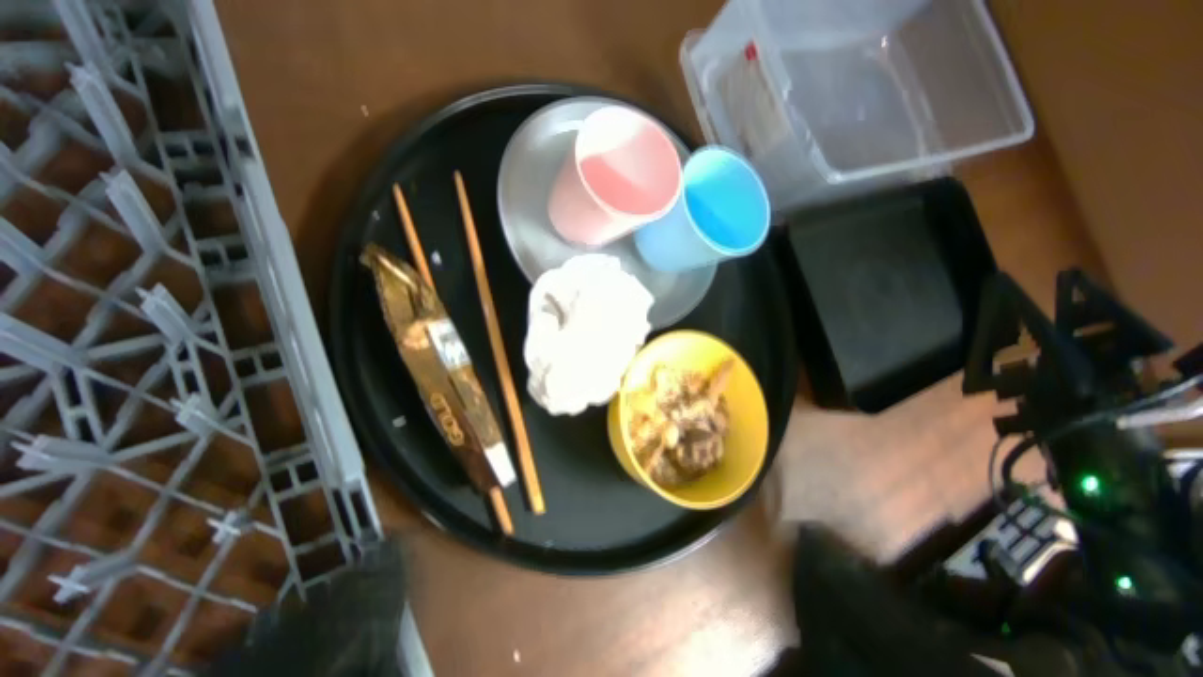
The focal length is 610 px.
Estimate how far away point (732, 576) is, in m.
0.464
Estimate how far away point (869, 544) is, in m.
0.529
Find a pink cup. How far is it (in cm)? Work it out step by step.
Location: (615, 188)
Edges: (565, 159), (669, 207)
Apparent span = sqrt((669 - 565)^2 + (207 - 159)^2) = 115 px
Physical span ≈ 7.4 cm
Distance from the camera = focal length * physical span / apparent span = 610 * 7.4 / 115 = 39.3 cm
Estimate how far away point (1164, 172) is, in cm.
71.4
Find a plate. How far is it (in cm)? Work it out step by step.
Location: (611, 529)
Edges: (426, 120), (596, 575)
Apparent span = sqrt((596 - 426)^2 + (575 - 120)^2) = 486 px
Physical span ≈ 32.5 cm
Distance from the camera = focal length * physical span / apparent span = 610 * 32.5 / 486 = 40.8 cm
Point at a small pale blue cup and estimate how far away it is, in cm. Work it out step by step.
Location: (734, 200)
Edges: (676, 270), (750, 166)
Apparent span = sqrt((750 - 676)^2 + (270 - 166)^2) = 128 px
Physical span ≈ 9.1 cm
Distance from the camera = focal length * physical span / apparent span = 610 * 9.1 / 128 = 43.4 cm
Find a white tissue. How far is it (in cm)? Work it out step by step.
Location: (591, 301)
Edges: (579, 410), (596, 255)
Apparent span = sqrt((596 - 579)^2 + (410 - 255)^2) = 156 px
Physical span ≈ 10.5 cm
Distance from the camera = focal length * physical span / apparent span = 610 * 10.5 / 156 = 41.1 cm
